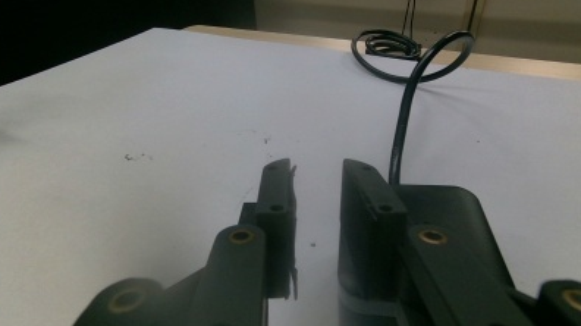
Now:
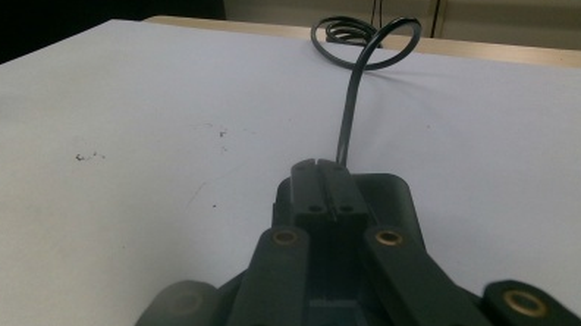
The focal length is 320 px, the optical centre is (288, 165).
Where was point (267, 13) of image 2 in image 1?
[297, 25]
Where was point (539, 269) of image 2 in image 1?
out of view
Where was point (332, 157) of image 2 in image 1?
[380, 165]
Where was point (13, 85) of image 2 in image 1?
[65, 87]
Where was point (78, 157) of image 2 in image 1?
[127, 157]
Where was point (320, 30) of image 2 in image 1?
[360, 42]
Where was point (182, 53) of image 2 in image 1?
[223, 61]
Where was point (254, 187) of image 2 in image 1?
[302, 194]
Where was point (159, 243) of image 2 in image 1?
[209, 244]
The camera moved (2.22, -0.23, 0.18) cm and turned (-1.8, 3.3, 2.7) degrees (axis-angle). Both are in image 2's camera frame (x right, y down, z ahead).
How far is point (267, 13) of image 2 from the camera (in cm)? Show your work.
In image 1: (297, 25)
Lens distortion: small
Corrected for the turn = (297, 25) rotated by (1.8, -3.3, -2.7) degrees = (272, 13)
Disparity in x = 272 − 267 = 5 px, too small to triangulate
Depth by eye ≈ 153.1 cm
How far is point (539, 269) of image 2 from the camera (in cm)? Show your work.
In image 1: out of view, so can't triangulate
Depth by eye ≈ 16.5 cm
